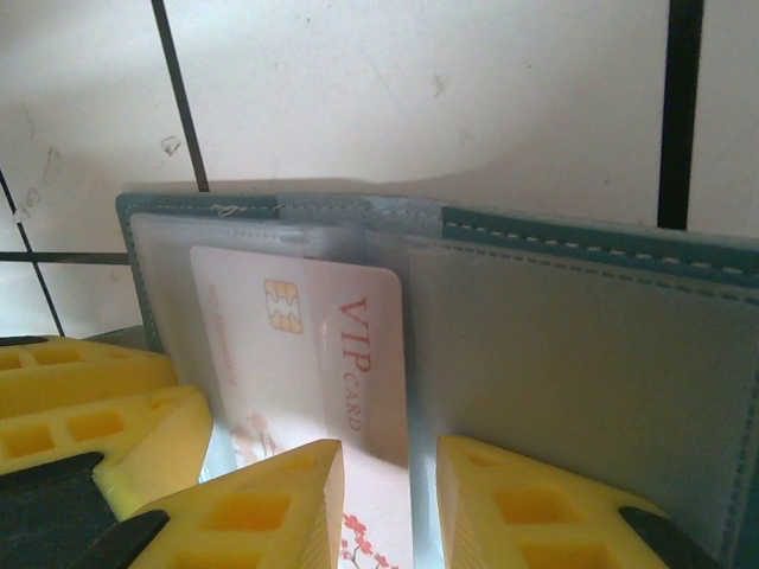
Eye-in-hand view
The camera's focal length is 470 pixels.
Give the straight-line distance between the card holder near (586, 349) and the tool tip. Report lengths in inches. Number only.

1.8

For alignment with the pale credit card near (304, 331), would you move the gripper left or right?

left

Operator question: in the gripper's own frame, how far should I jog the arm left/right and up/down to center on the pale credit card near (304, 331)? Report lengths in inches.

left by 0.7 / up by 0.9

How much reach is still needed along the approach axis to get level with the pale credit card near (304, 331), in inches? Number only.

0.4

